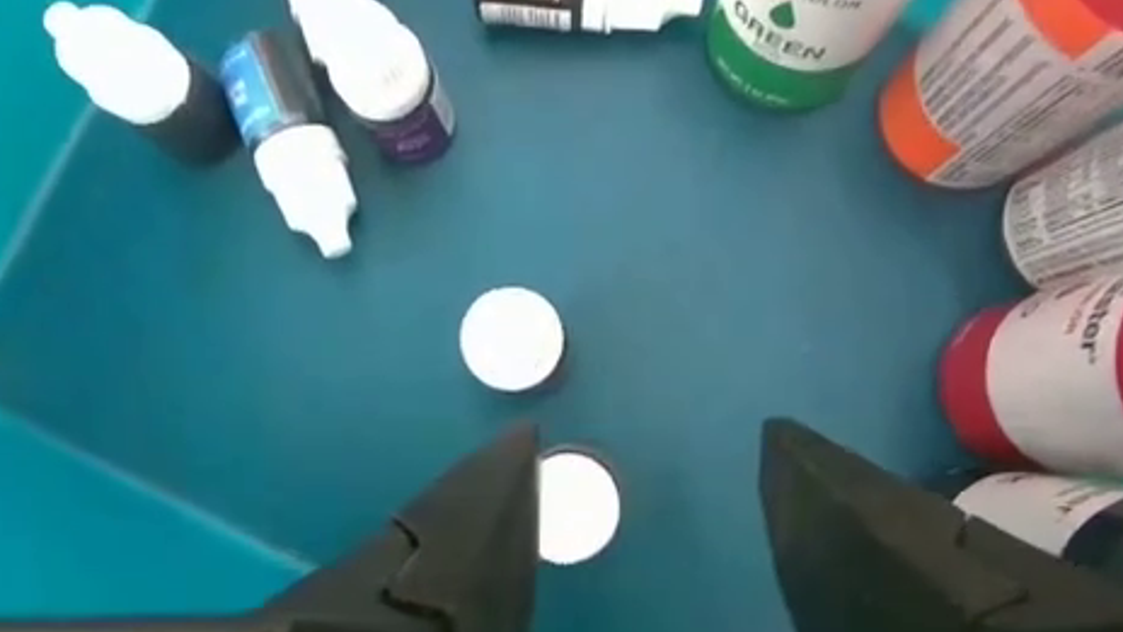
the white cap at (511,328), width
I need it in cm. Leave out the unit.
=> 1.7
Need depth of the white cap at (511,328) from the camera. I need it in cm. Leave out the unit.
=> 12.6
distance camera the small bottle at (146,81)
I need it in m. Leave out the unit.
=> 0.144
